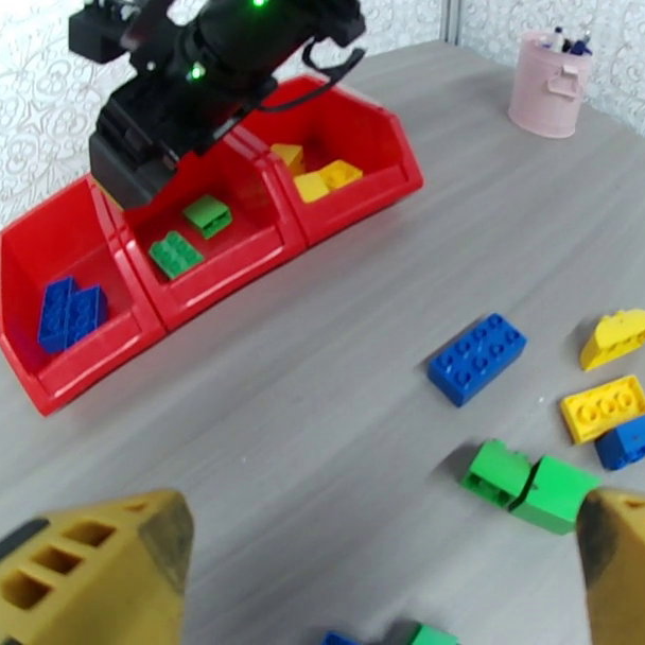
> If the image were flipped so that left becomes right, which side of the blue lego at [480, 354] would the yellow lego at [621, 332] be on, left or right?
left
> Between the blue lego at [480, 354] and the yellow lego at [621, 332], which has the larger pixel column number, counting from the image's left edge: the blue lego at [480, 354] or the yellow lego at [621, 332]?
the yellow lego
